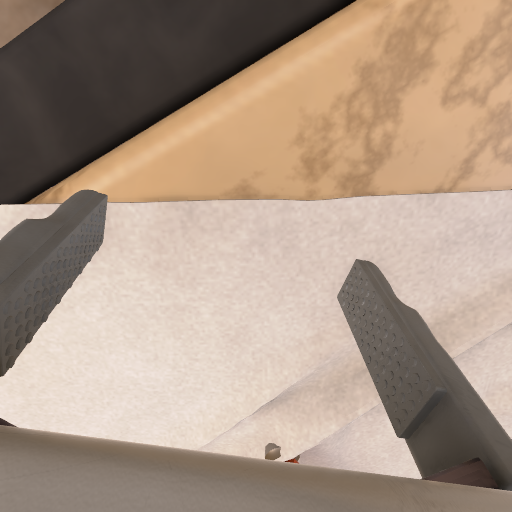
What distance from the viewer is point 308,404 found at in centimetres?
26.1

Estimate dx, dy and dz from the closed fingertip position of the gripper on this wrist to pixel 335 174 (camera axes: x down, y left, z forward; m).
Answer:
(-0.043, -0.053, 0.042)

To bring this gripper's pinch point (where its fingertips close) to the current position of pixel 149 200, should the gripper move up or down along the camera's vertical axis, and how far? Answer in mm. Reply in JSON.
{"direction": "up", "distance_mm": 29}

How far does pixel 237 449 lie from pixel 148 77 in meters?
0.29

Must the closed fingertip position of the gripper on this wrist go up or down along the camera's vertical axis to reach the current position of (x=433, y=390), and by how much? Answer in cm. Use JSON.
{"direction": "down", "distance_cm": 3.8}

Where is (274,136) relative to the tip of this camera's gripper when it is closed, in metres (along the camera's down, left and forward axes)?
(-0.059, -0.019, 0.031)

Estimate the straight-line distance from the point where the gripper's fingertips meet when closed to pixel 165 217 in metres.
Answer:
0.07

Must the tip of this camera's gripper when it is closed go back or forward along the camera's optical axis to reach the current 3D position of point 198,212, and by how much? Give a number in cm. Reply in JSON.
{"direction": "forward", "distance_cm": 4.7}

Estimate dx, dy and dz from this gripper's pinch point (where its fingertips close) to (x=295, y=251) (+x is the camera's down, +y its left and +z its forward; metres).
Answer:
(-0.001, -0.033, 0.063)

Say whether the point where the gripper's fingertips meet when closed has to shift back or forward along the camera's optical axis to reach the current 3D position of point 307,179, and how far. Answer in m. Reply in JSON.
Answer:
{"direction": "forward", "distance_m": 0.043}

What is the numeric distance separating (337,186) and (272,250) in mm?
53

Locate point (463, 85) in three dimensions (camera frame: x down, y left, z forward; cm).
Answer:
(-8.4, -10.2, 16.9)

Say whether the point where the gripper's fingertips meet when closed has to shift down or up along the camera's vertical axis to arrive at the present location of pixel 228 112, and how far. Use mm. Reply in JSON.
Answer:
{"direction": "up", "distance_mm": 69}

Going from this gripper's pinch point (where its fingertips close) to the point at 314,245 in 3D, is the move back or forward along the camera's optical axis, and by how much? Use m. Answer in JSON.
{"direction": "forward", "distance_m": 0.062}

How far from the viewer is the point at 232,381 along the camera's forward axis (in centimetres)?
26.1

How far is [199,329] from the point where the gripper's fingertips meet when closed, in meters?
0.11

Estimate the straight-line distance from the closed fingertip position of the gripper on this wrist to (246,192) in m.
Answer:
0.06

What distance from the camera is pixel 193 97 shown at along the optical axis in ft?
0.74

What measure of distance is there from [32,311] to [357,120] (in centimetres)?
16.2

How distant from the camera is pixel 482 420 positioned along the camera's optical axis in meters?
0.08
